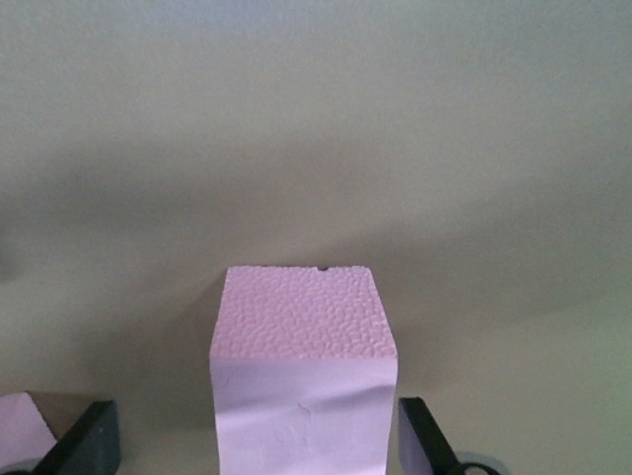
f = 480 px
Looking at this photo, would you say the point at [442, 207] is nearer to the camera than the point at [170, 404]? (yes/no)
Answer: Yes
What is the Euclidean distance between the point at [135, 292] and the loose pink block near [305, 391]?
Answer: 0.094 m
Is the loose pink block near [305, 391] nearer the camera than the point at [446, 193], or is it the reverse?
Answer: It looks like the loose pink block near [305, 391] is nearer.
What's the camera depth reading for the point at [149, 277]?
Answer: The point at [149, 277] sits about 0.199 m away.
